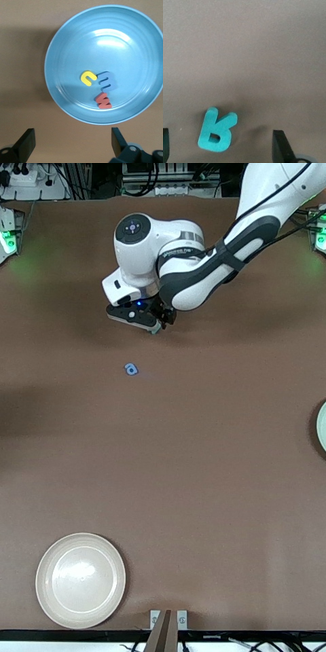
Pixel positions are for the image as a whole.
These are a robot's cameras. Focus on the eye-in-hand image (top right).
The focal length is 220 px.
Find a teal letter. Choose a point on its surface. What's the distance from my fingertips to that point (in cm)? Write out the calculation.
Where the fingertips would meet: at (220, 144), depth ≈ 16.4 cm
Teal letter: at (215, 131), depth ≈ 17.1 cm
Ahead = object depth - fingertip depth = 17.1 - 16.4 = 0.7 cm
Right of the fingertips ≈ -0.4 cm
Down from the fingertips ≈ -0.8 cm
Straight-line distance = sqrt(ahead^2 + right^2 + down^2) = sqrt(0.7^2 + (-0.4)^2 + (-0.8)^2) = 1.1 cm
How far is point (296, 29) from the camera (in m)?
0.164
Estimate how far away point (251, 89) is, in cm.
17.4
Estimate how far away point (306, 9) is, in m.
0.161
